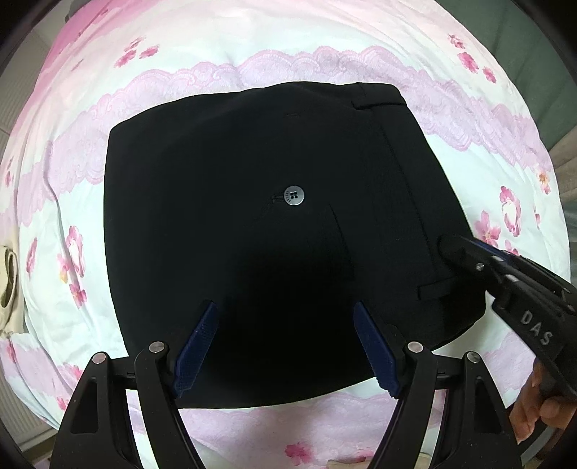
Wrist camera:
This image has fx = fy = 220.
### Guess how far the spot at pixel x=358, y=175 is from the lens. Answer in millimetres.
152 mm

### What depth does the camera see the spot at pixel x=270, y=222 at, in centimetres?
14.9 cm

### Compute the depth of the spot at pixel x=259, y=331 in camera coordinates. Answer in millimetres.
144 mm

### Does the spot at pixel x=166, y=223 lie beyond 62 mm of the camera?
yep

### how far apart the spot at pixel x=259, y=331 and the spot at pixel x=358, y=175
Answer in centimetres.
13.1 cm

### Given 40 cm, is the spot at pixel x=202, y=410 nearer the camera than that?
yep

